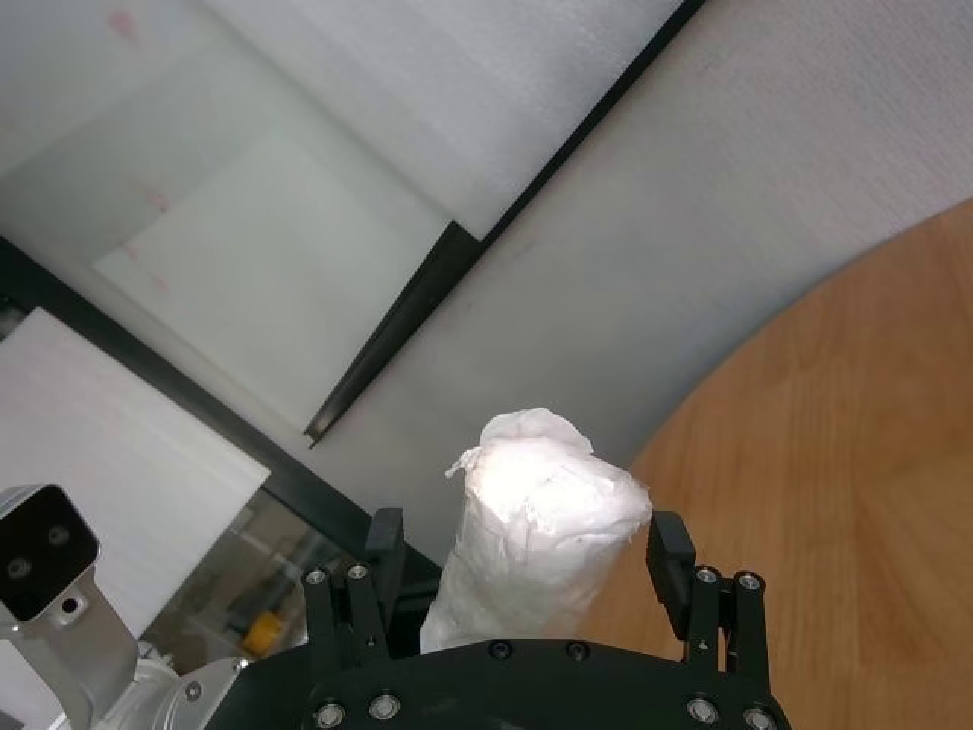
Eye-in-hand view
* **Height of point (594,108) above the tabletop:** 0.249 meters
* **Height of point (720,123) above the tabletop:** 0.163 meters
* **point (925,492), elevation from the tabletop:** 0.000 meters
